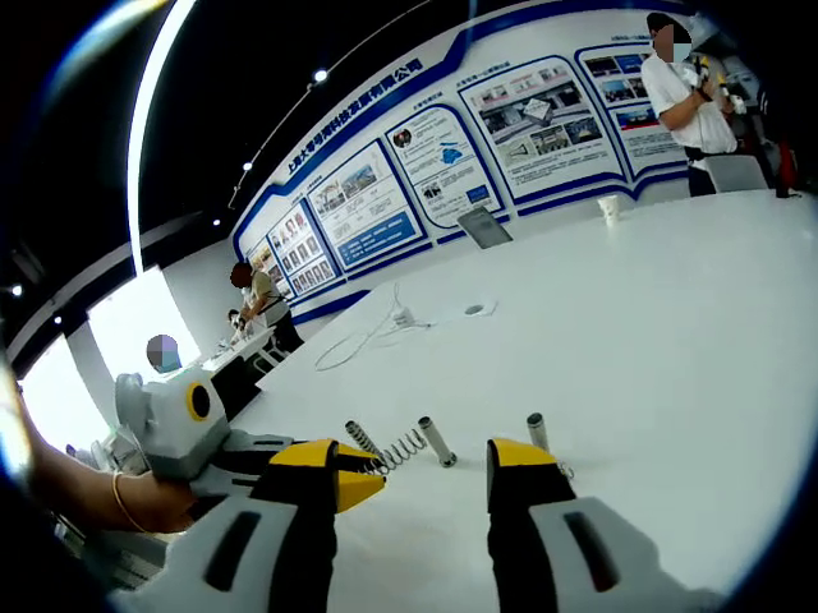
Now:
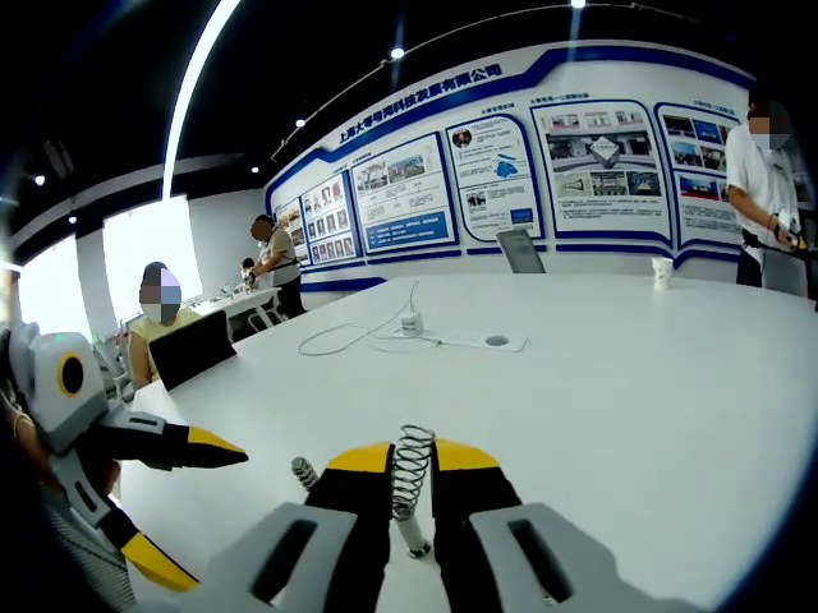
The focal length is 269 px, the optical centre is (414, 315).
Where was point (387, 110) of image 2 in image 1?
[326, 131]
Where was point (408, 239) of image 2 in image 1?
[379, 246]
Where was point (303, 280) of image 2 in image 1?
[293, 313]
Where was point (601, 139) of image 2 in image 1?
[531, 101]
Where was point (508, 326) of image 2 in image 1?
[486, 295]
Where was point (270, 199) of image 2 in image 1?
[239, 246]
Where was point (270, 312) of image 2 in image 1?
[272, 351]
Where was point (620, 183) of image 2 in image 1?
[560, 136]
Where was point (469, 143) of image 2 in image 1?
[410, 141]
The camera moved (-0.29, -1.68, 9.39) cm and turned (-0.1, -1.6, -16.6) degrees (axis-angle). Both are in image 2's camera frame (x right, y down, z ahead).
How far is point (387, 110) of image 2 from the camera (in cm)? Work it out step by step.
In image 1: (326, 131)
Lens distortion: too large to triangulate
Depth by eye ≈ 214.6 cm
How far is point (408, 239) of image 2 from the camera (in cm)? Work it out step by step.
In image 1: (379, 246)
Lens distortion: small
Corrected for the turn = (379, 246) rotated by (0.1, 1.6, 16.6) degrees = (408, 240)
Shift in y = 240 - 239 = 1 px, too small to triangulate
Depth by eye ≈ 261.1 cm
